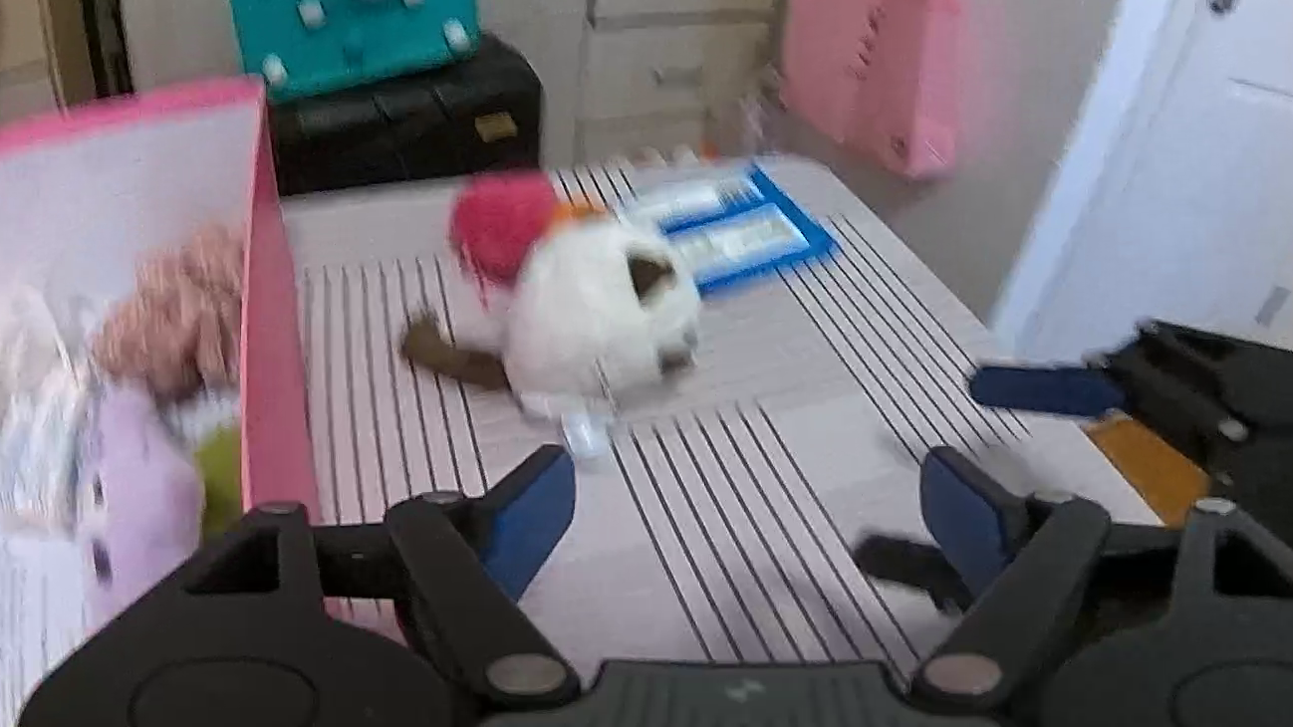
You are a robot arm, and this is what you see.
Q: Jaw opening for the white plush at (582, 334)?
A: 3.1 in
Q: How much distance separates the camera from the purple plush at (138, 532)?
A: 6.3 in
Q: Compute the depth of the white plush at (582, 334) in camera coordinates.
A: 11.0 in
